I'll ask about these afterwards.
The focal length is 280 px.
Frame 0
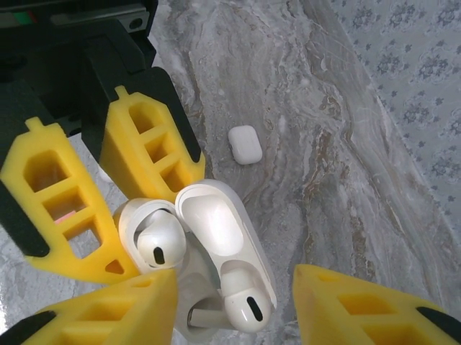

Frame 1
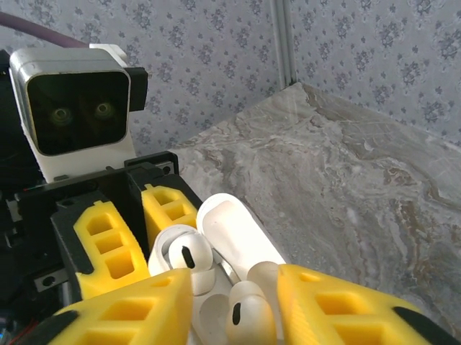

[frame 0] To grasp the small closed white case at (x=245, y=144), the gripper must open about 4.4 centimetres.
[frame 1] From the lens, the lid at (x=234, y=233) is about 10.6 centimetres away.
